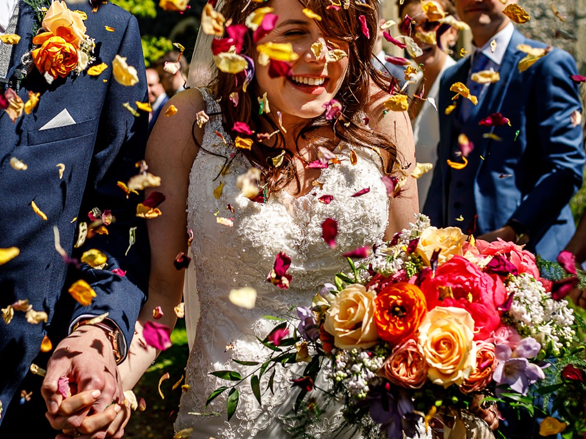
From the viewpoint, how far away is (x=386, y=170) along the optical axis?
3.04 meters

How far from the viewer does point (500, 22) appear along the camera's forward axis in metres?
5.10

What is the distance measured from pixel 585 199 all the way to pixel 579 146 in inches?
150

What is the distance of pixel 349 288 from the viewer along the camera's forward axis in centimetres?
241

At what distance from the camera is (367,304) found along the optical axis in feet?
7.74

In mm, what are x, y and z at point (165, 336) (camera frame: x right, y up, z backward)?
(-368, -338, -2469)

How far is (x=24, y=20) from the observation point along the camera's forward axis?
2.39 meters

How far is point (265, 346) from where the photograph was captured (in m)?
2.71

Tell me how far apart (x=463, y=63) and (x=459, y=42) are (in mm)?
12752

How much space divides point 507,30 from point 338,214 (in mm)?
2671

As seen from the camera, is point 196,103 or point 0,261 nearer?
point 0,261

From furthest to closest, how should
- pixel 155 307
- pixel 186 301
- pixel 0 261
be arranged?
pixel 186 301, pixel 155 307, pixel 0 261

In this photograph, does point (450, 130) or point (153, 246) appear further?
point (450, 130)

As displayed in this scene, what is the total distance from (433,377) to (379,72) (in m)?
1.33

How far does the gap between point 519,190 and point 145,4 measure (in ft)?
27.7

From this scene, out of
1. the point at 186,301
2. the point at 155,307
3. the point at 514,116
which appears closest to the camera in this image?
the point at 155,307

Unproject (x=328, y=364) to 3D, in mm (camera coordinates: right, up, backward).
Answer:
(106, -455, -2751)

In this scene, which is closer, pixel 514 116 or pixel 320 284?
pixel 320 284

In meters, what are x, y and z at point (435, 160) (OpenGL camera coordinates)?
(0.85, 0.35, -5.24)

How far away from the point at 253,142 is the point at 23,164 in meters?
0.91

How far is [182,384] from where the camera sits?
296cm

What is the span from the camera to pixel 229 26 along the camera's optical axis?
2.56m

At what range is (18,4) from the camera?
7.92ft
